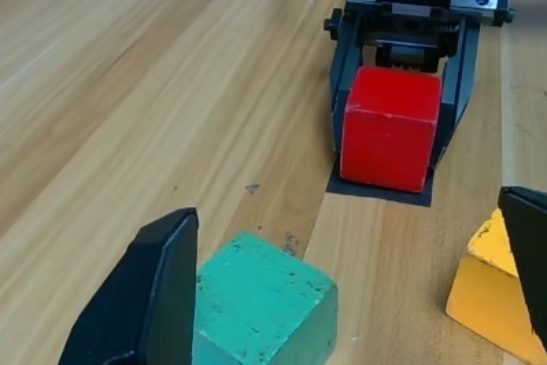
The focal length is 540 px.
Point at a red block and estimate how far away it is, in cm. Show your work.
Location: (391, 113)
Edge pixels: (379, 184), (399, 70)
Apparent span = sqrt((399 - 379)**2 + (184 - 70)**2) = 116 px
Physical span ~ 5.4 cm
Distance from the camera = focal length * physical span / apparent span = 540 * 5.4 / 116 = 25.1 cm
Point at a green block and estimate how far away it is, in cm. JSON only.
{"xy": [266, 308], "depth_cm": 16.5}
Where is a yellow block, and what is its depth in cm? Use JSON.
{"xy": [485, 301], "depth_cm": 18.6}
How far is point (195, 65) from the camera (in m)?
0.354
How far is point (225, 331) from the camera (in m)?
0.160
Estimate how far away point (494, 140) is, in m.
0.282
